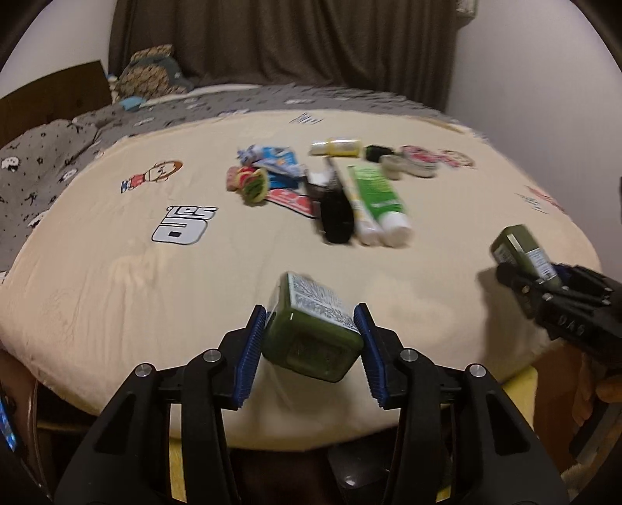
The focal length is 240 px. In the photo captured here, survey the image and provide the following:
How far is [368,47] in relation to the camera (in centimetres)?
117.3

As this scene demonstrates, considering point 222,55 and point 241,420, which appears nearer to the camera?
point 241,420

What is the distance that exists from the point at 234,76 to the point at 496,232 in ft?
5.41

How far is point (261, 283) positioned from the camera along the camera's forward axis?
0.18 meters

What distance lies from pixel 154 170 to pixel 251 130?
8.54 inches

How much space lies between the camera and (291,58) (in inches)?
45.17

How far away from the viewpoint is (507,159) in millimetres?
509

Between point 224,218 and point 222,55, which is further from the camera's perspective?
point 222,55

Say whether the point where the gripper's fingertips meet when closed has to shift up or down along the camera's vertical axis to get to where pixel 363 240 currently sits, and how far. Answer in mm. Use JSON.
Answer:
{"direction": "up", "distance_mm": 44}

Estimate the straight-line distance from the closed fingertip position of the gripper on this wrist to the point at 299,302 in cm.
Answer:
3.7

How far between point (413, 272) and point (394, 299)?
0.122 feet

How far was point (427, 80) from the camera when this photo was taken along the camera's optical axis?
1319 mm

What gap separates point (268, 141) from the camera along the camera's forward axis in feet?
1.30

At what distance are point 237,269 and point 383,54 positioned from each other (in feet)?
6.00

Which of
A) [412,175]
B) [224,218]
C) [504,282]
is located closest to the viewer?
[504,282]

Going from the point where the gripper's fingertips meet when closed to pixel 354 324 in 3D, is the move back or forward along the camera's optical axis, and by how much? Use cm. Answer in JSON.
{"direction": "back", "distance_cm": 2.9}

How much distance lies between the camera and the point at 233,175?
0.27m

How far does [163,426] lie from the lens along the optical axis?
0.05 metres

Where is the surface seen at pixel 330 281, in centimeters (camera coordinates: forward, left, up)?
(18.4, -1.5, -2.4)

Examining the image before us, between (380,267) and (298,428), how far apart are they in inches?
5.50

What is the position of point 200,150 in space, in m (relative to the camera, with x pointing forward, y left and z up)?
(0.386, 0.208, 0.187)

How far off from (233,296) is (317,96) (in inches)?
34.51

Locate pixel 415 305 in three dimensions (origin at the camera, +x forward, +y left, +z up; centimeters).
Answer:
(17.1, -8.1, -4.3)

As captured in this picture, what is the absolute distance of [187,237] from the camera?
0.21m

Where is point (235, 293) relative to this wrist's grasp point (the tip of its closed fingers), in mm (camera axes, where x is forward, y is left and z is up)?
(42, 57, 3)

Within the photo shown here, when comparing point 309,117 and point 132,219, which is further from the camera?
point 309,117

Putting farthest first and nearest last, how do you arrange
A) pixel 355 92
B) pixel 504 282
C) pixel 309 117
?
1. pixel 355 92
2. pixel 309 117
3. pixel 504 282
